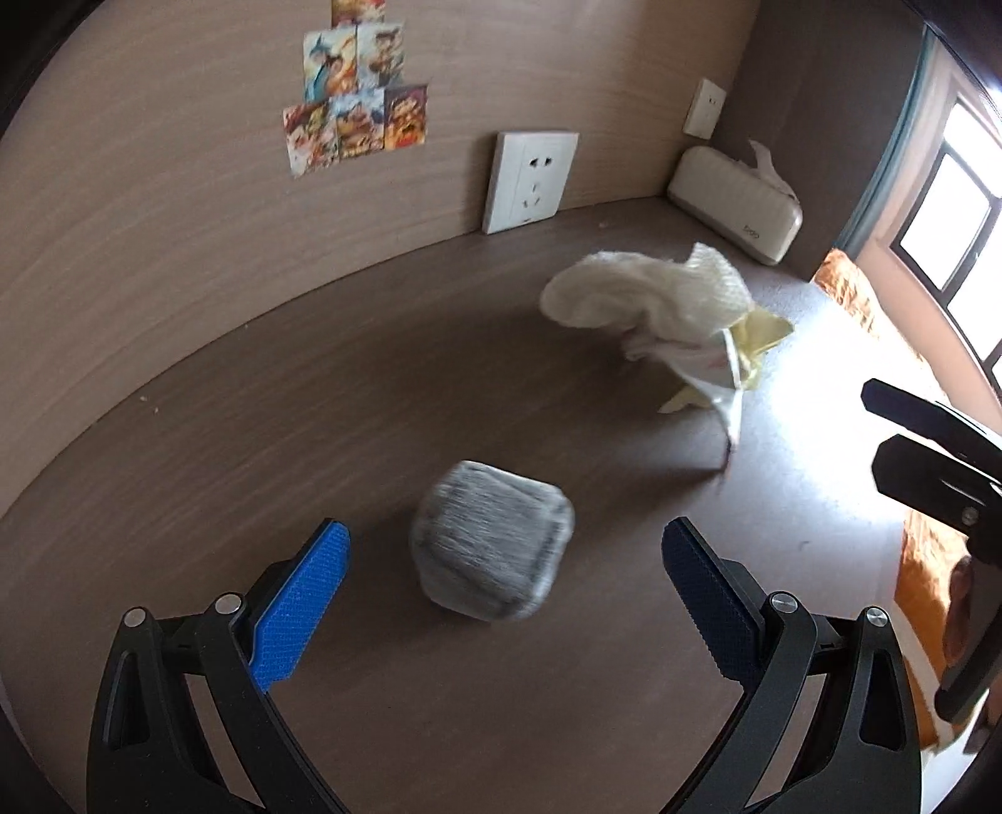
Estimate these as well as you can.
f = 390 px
- Could a parallel gripper set to 10 cm close around the grey crumpled wad?
- yes
- What is the depth value of the grey crumpled wad in centimetres?
- 10.9 cm
- Tell me the distance from the viewpoint to the brown table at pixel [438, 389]. [centimetres]
- 18.5 cm
